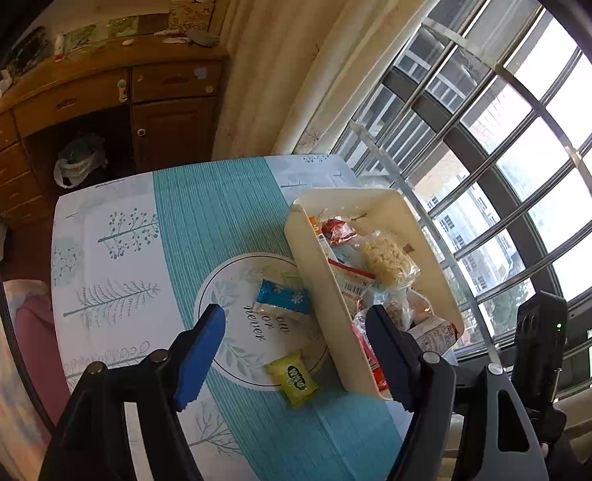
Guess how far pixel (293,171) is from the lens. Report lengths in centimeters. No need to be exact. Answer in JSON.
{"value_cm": 50}

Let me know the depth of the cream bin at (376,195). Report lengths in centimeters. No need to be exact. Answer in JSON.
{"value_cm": 45}

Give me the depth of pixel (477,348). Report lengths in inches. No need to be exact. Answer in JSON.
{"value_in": 17}

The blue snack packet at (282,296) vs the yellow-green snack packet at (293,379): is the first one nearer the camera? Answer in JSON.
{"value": false}

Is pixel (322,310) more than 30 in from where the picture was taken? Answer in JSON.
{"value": false}

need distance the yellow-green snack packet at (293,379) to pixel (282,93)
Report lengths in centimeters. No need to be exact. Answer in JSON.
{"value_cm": 51}

